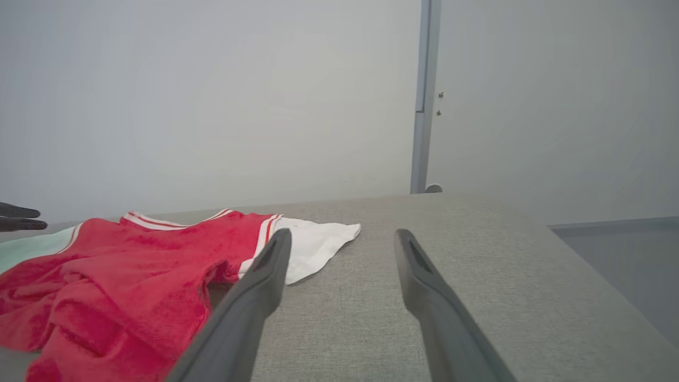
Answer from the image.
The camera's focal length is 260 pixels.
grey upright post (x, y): (x=425, y=95)
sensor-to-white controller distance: not found
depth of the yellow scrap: yellow scrap not visible
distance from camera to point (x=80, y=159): 21.7 in
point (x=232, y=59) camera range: 18.4 in
